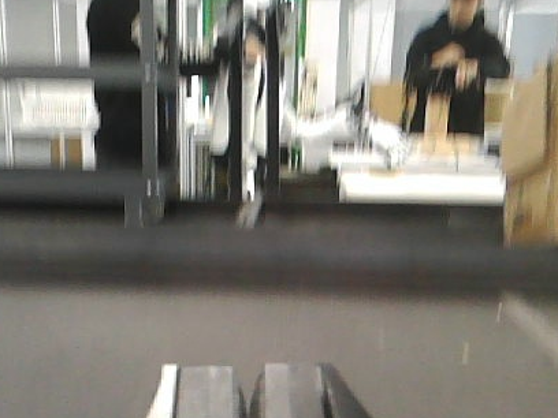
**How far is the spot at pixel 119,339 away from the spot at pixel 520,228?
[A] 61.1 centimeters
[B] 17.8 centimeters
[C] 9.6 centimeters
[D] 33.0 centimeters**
A

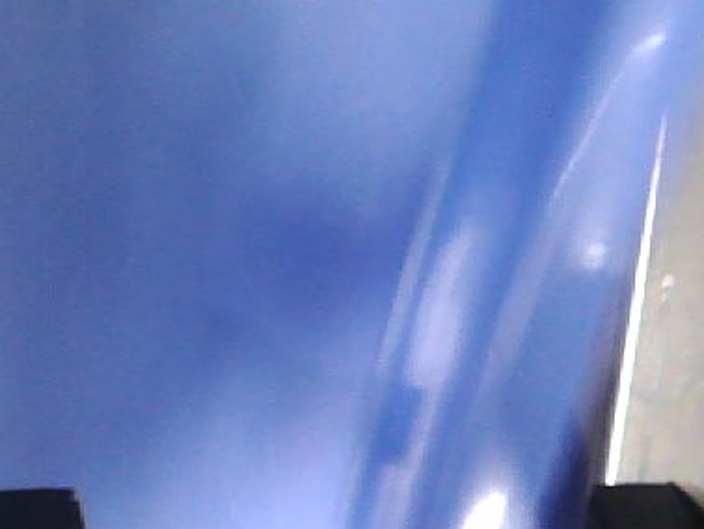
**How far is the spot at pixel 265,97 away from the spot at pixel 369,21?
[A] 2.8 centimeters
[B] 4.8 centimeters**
A

